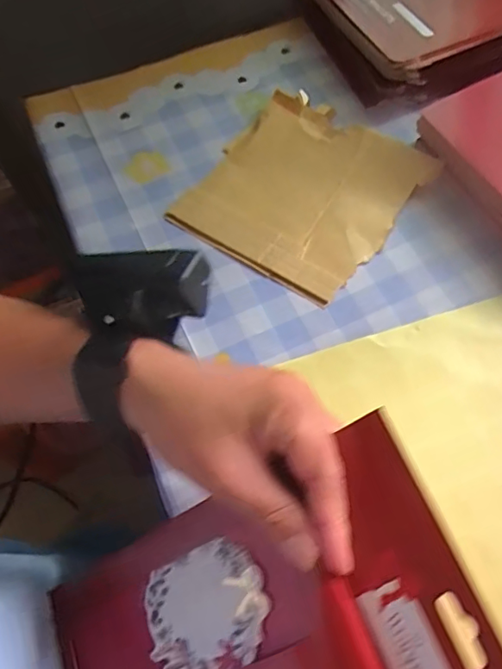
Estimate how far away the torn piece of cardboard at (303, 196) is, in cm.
42.1
